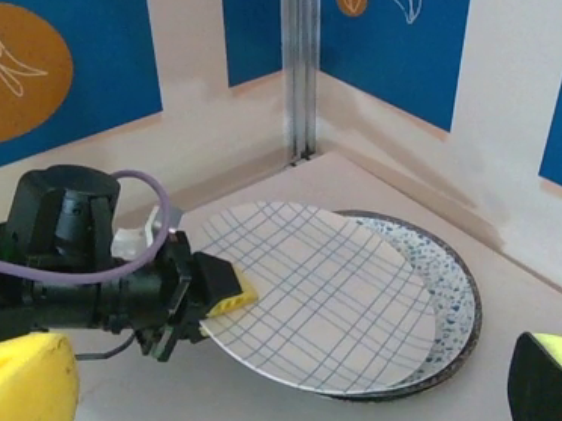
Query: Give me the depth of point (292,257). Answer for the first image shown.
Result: 24.7 in
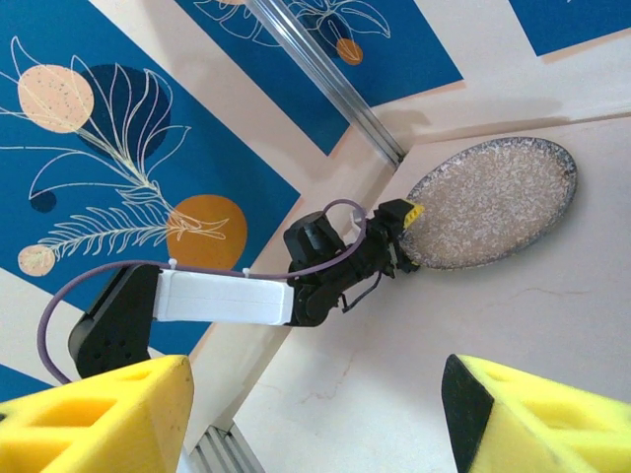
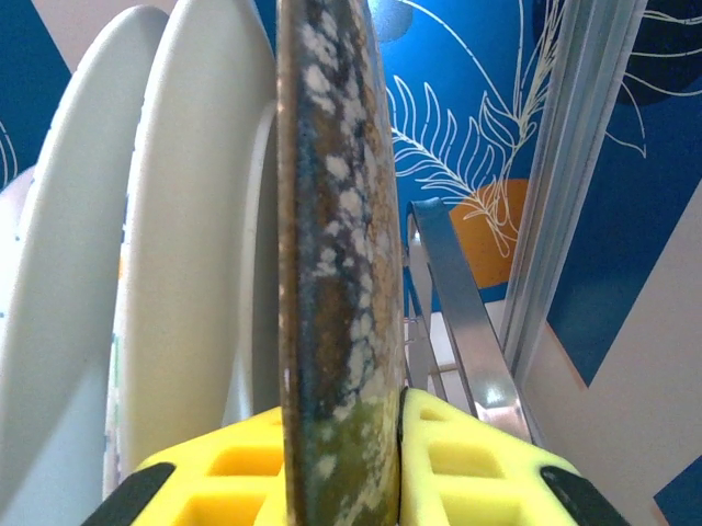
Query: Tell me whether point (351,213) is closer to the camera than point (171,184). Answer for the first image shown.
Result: Yes
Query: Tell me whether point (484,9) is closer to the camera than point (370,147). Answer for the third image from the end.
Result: Yes
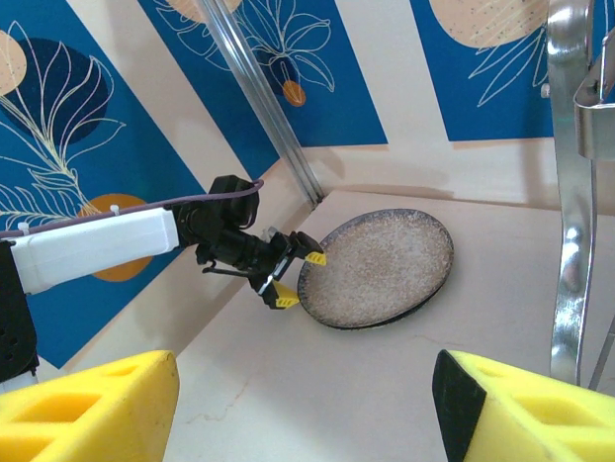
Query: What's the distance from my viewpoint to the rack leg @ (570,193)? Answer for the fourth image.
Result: 10.5 in
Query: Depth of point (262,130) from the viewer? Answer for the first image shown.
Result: 36.7 in
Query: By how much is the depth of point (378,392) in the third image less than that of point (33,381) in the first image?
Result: 0.8 in
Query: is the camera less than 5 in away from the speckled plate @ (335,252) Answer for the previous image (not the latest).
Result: Yes
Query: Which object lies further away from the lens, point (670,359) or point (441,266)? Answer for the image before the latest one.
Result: Point (670,359)
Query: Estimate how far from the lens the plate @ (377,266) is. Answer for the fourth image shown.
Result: 26.1 in
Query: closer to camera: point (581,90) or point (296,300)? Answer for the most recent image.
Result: Point (581,90)
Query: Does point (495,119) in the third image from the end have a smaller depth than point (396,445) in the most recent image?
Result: No
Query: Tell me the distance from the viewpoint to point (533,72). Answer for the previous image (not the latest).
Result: 14.2 in
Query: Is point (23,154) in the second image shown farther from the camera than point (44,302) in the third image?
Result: Yes
